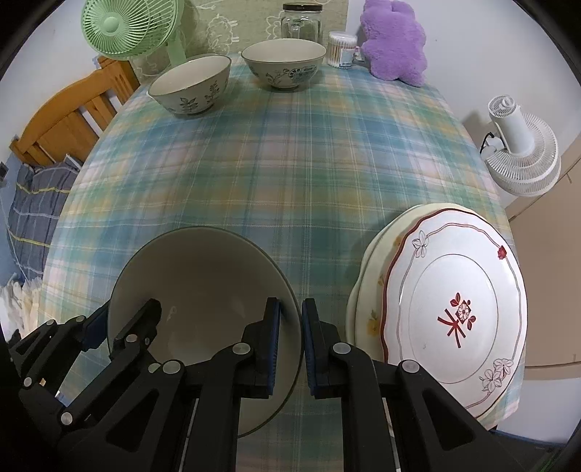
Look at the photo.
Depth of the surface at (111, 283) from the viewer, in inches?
around 7.3 in
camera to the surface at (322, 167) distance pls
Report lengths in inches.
around 9.1 in
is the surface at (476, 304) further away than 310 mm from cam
no
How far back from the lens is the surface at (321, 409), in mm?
around 148 mm
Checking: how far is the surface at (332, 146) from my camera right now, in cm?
around 24.2 cm
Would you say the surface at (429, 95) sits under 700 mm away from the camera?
yes
